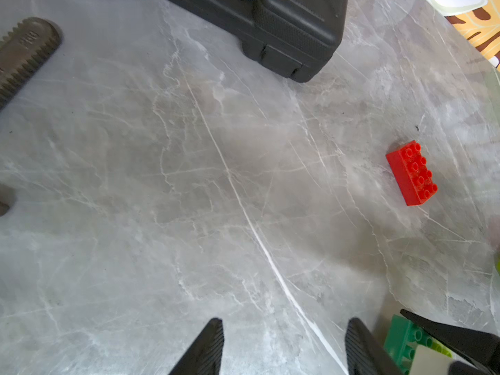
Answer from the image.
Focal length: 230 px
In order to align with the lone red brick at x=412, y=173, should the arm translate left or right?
right
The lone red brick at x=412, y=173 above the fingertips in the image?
yes
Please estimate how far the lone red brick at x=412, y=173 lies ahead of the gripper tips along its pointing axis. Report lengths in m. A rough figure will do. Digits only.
0.19
